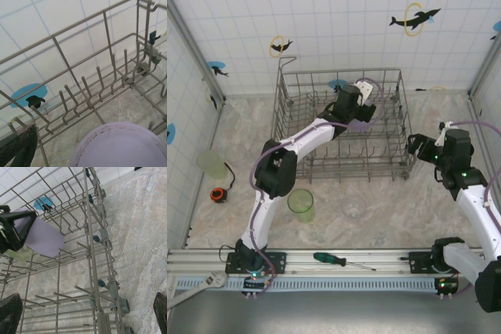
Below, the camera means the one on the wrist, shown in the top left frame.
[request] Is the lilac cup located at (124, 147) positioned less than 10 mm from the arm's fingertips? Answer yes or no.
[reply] no
